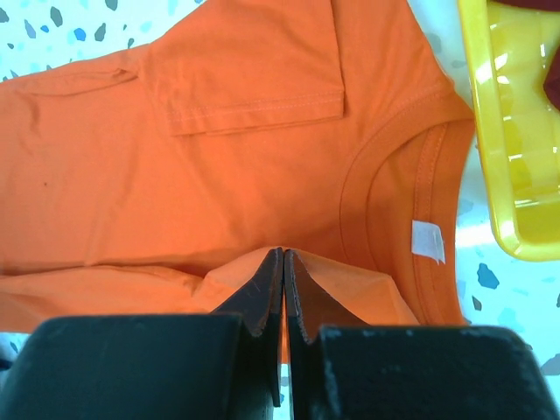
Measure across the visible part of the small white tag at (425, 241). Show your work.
True size: about 2.4 cm
Endpoints: (411, 241), (443, 241)
Apparent size = 443 - 411 = 32 px
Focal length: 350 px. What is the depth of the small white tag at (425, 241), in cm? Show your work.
Depth = focal length * true size / apparent size = 350 * 2.4 / 32 = 26.2 cm
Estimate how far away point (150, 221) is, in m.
0.351
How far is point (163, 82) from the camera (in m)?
0.297
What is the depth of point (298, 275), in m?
0.108
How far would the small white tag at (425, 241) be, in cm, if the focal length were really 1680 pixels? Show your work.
Depth = focal length * true size / apparent size = 1680 * 2.4 / 32 = 126.0 cm
